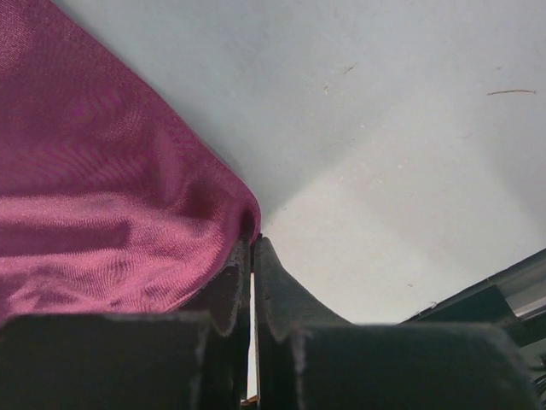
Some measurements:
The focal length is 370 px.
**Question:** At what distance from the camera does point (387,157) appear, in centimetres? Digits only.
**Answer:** 14.1

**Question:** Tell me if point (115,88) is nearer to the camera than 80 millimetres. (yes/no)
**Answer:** No.

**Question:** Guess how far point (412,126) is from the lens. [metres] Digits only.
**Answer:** 0.134

